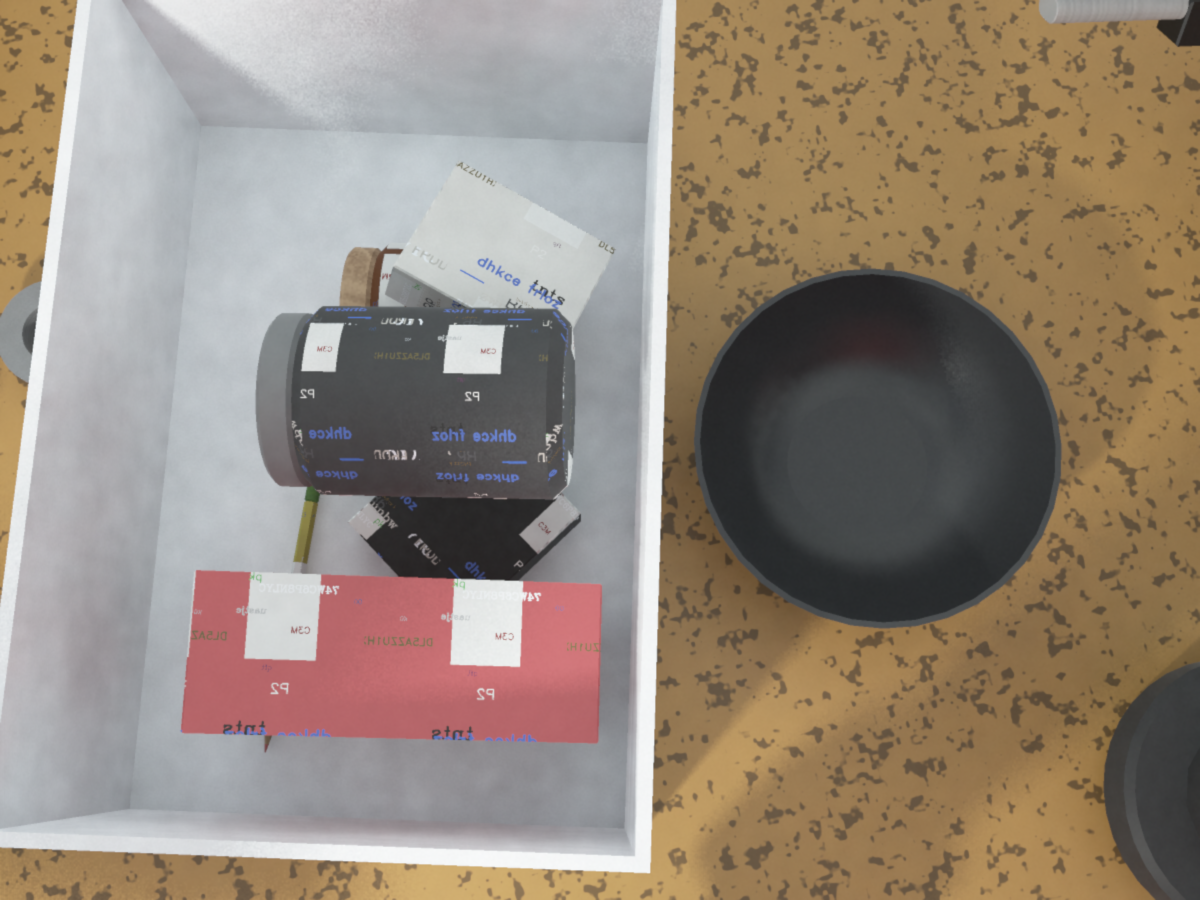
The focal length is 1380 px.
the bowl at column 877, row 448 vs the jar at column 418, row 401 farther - the bowl
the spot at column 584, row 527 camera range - 72.1 centimeters
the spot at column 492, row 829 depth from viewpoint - 64.5 centimeters
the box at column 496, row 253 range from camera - 63.3 centimeters
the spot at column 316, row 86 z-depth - 71.3 centimeters
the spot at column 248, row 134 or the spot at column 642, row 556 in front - the spot at column 642, row 556
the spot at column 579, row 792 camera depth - 69.3 centimeters
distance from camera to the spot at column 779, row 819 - 69.4 centimeters
